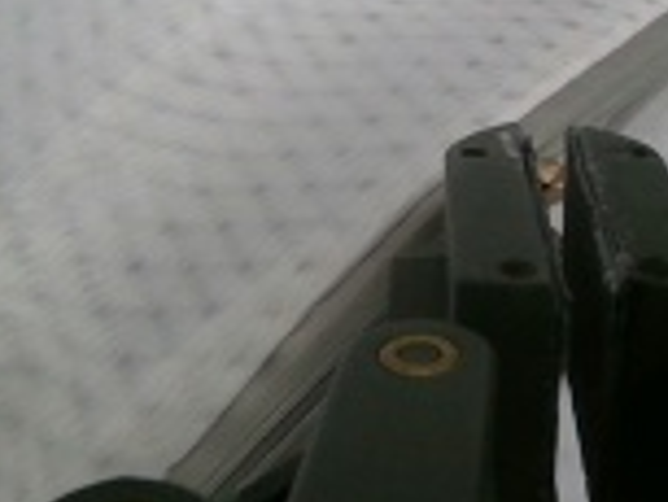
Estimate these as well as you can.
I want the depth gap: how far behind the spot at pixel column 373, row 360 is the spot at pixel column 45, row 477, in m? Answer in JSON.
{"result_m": 0.030}
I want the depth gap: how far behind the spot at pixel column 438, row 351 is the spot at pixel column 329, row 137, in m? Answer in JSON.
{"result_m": 0.055}
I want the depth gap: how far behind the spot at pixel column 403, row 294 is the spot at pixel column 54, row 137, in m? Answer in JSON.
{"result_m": 0.025}
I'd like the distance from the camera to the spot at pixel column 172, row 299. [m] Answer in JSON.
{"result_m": 0.112}
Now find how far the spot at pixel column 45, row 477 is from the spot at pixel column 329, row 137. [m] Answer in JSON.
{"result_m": 0.055}
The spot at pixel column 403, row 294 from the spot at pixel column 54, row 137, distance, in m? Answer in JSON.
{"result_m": 0.050}
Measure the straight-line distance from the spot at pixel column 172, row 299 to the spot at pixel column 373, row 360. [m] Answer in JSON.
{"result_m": 0.044}
